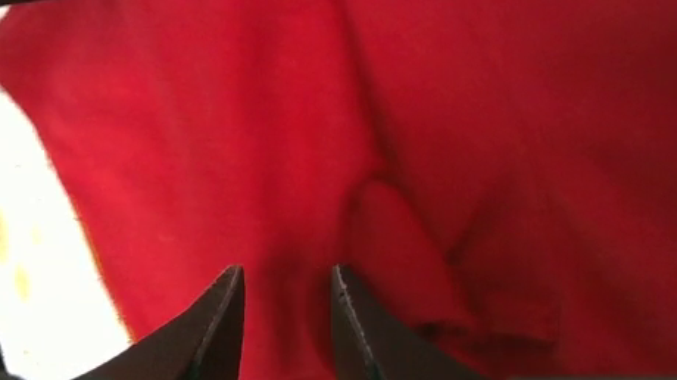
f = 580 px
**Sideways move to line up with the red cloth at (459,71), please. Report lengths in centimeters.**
4.0 centimetres to the right, roughly.

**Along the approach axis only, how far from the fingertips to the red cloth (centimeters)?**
2.9 centimetres in the pointing direction.

